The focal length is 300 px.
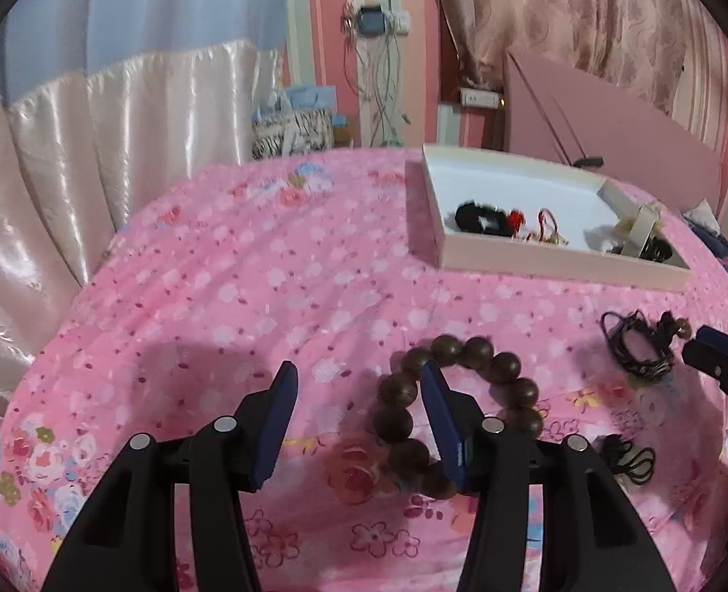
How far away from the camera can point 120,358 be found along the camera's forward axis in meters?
0.16

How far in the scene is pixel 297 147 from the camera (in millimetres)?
627

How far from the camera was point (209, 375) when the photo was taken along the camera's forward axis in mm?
160

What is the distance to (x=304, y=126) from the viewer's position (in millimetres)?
616

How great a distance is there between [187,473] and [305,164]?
38.2 cm

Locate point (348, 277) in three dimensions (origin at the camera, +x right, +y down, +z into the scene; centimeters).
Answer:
(-1.1, -1.4, 22.6)

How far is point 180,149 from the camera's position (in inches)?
16.47

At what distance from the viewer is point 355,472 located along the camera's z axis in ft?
0.41

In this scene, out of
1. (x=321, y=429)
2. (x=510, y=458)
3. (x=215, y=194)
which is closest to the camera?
(x=510, y=458)

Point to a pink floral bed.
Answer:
(269, 286)

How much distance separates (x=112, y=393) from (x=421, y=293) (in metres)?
0.23

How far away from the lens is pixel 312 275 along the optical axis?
228 millimetres

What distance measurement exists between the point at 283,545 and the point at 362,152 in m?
0.48

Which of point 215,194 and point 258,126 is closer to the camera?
point 215,194

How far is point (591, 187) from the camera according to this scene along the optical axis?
1.185 feet

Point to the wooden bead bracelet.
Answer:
(394, 424)

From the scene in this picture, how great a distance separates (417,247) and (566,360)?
0.499 feet

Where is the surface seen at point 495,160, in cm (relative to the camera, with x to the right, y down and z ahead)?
(19.0, -19.4, 37.2)

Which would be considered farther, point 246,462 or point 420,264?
point 420,264
